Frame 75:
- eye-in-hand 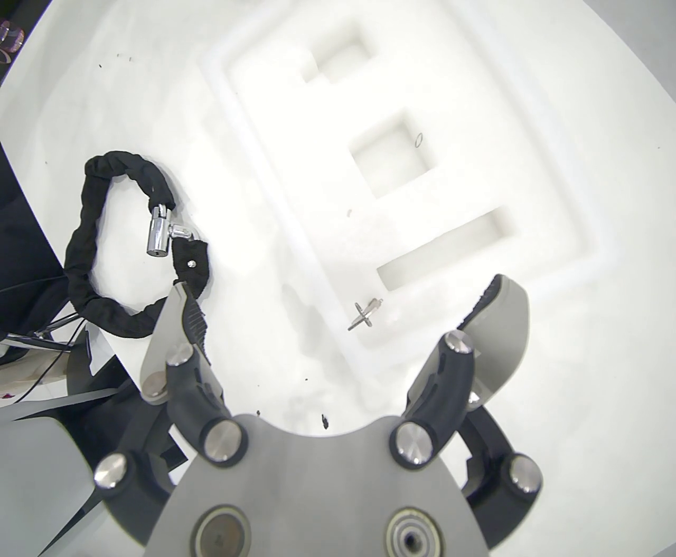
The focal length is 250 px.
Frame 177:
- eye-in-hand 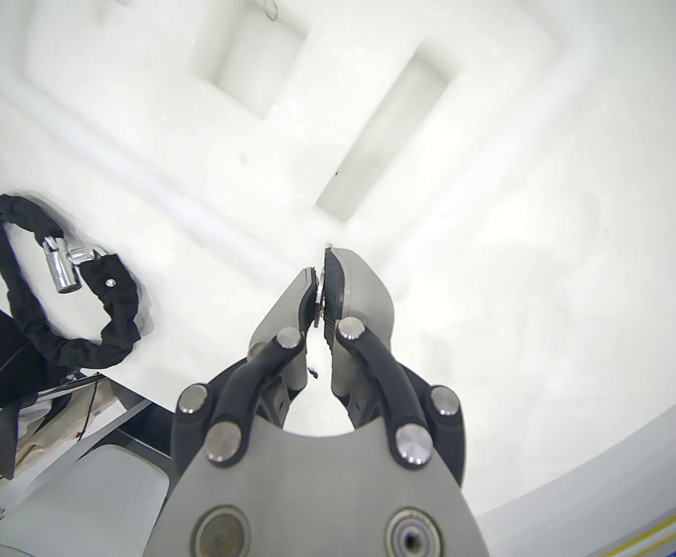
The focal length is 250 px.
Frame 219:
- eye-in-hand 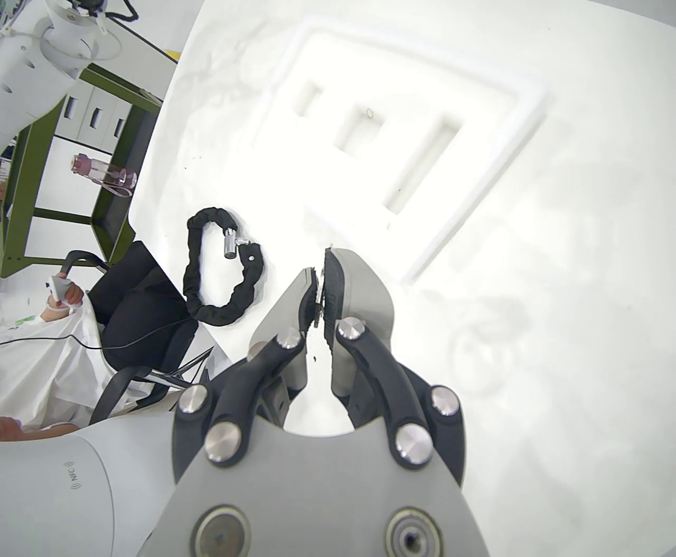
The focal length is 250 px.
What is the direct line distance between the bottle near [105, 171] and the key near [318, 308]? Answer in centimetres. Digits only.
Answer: 116.7
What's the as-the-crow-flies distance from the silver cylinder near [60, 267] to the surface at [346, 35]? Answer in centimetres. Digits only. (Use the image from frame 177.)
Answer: 28.6
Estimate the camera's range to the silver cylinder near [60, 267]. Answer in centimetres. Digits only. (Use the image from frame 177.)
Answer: 20.8
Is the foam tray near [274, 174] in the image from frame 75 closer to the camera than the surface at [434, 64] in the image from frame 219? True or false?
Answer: True
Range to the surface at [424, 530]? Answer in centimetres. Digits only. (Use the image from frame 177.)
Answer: 4.6
